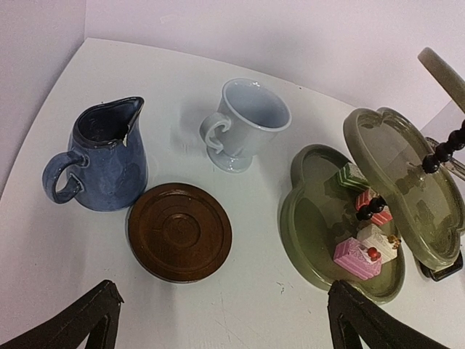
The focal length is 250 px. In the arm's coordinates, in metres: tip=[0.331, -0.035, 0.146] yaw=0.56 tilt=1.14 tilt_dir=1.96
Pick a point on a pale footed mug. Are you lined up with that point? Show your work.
Pale footed mug: at (245, 123)
Going straight down, the gripper lands at: (171, 316)
Gap right in the picture ≈ 0.039 m
Gap up in the picture ≈ 0.174 m
Picture right, in the arm's axes = (cos(yaw), sin(yaw)) = (cos(0.56), sin(0.56)) = (0.847, 0.531)
Picture up, in the arm's axes = (-sin(yaw), cos(yaw)) = (-0.531, 0.847)
Move = gap right * picture right + gap up * picture up = 0.039 * (0.847, 0.531) + 0.174 * (-0.531, 0.847) = (-0.059, 0.168) m
Target = tip + move = (0.331, -0.035) + (-0.059, 0.168) = (0.272, 0.133) m
Length of the move = sqrt((-0.059)^2 + 0.168^2) = 0.178 m
Lined up (within 0.02 m)? 0.178 >= 0.02, so no
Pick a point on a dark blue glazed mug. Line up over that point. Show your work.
Dark blue glazed mug: at (105, 163)
Going straight down, the gripper lands at: (171, 316)
Gap right in the picture ≈ -0.082 m
Gap up in the picture ≈ 0.109 m
Picture right, in the arm's axes = (cos(yaw), sin(yaw)) = (cos(0.56), sin(0.56)) = (0.847, 0.531)
Picture up, in the arm's axes = (-sin(yaw), cos(yaw)) = (-0.531, 0.847)
Move = gap right * picture right + gap up * picture up = -0.082 * (0.847, 0.531) + 0.109 * (-0.531, 0.847) = (-0.127, 0.049) m
Target = tip + move = (0.331, -0.035) + (-0.127, 0.049) = (0.204, 0.014) m
Length of the move = sqrt((-0.127)^2 + 0.049^2) = 0.136 m
Lined up already (within 0.02 m)? 0.136 >= 0.02, so no
